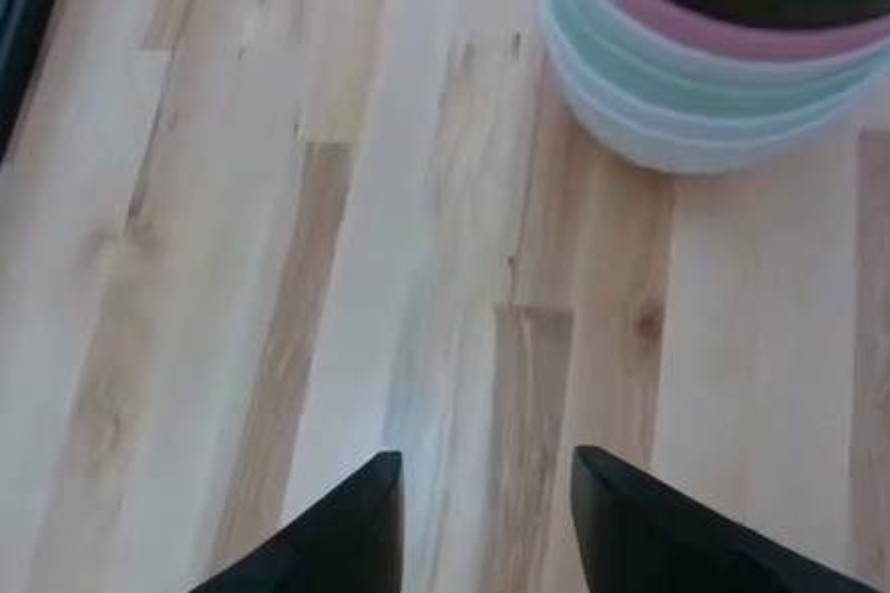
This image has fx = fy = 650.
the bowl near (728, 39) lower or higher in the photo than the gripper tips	higher
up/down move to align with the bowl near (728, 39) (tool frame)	8cm up
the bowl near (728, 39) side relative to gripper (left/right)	right
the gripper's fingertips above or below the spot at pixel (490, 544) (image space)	above
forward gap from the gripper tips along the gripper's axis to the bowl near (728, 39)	14cm
